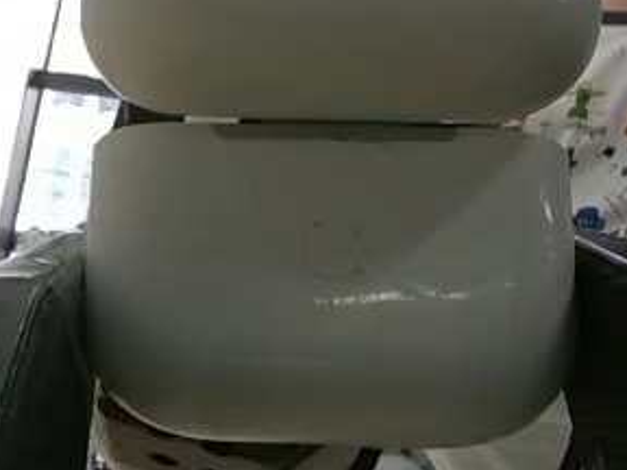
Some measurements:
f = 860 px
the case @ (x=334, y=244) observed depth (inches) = 3.5
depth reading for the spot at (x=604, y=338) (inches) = 3.5
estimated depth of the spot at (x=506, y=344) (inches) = 3.4
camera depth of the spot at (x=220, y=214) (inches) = 3.5
